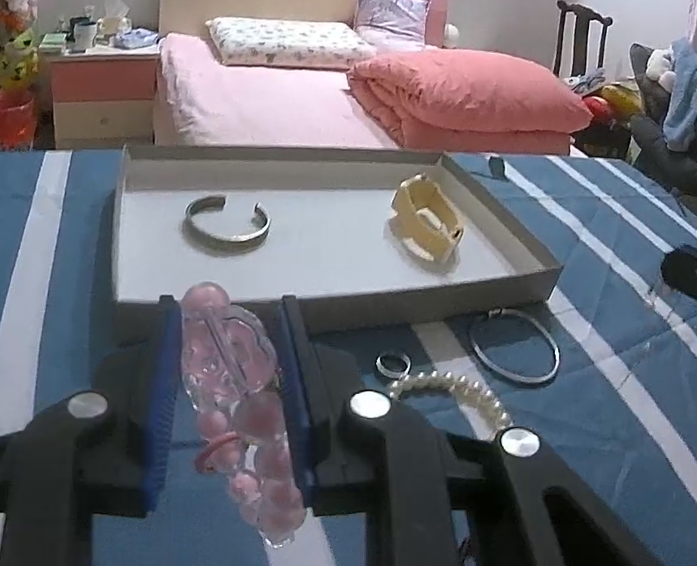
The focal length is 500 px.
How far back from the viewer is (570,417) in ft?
0.977

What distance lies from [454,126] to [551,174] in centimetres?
76.2

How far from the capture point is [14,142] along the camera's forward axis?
1.546m

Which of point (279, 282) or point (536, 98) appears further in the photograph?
point (536, 98)

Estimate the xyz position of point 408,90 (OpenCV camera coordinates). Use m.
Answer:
(0.187, -0.535, 1.348)

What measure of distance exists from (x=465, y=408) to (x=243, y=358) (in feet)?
0.680

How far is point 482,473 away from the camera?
0.075 metres

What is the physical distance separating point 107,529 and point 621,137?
8.989ft

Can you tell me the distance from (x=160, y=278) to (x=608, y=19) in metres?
3.031

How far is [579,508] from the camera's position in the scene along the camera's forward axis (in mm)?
61

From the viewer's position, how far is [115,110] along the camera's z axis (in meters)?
1.759

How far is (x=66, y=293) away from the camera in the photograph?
0.936 ft

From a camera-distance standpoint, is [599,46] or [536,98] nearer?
[536,98]

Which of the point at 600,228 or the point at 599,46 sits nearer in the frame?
the point at 600,228

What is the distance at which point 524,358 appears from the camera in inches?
13.19

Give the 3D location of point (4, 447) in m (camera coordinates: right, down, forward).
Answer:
(-0.050, 0.029, 0.061)

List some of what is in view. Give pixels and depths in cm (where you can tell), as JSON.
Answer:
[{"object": "grey cardboard tray", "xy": [337, 302], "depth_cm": 29.7}, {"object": "pink glass-bead bracelet", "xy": [235, 408]}]

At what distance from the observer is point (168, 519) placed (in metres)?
0.197
